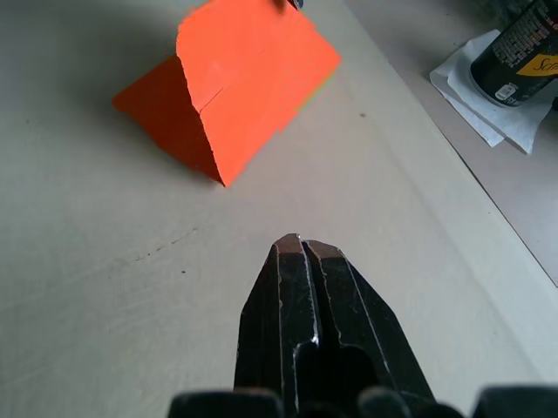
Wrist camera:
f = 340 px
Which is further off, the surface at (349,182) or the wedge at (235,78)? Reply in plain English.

Of the surface at (349,182) and the wedge at (235,78), the one sitting further away is the surface at (349,182).

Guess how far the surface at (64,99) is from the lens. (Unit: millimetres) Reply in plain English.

The camera is separated from the surface at (64,99) by 170 millimeters.

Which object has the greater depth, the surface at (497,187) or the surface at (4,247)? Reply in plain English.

In this photo, of the surface at (497,187) and the surface at (4,247), the more distant one is the surface at (497,187).

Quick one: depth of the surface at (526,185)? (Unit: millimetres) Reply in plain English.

The surface at (526,185) appears at a camera distance of 256 millimeters.

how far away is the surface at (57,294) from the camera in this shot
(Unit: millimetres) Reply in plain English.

Along the camera's viewing axis, the surface at (57,294) is 134 millimeters out.

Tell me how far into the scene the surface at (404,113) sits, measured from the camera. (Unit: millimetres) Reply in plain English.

The surface at (404,113) has a depth from the camera of 251 millimeters.

